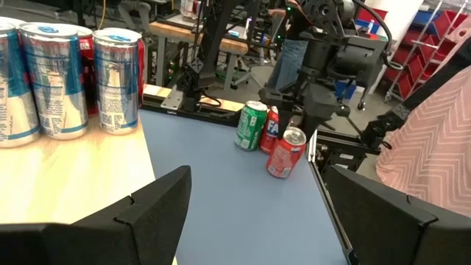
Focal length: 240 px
[request] If the image is rotated 180 degrees, which side of the red Coke can at (287, 153) does the silver-and-blue can at (115, 40) end up on: right or left?
[reply] right
[request] If fog creeps into the image from the top edge, which of the silver-and-blue can at (115, 40) or the red Coke can at (287, 153) is swallowed first?
[reply] the silver-and-blue can
[request] Seen from the camera, does reaching the silver-and-blue can at (115, 40) from its right put the hand between the red Coke can at (287, 153) and the silver-and-blue can at (115, 40)?
[reply] yes
[request] If a depth image from this camera shows near things brighter, would the silver-and-blue can at (115, 40) appear brighter than the red Coke can at (287, 153)?
[reply] yes
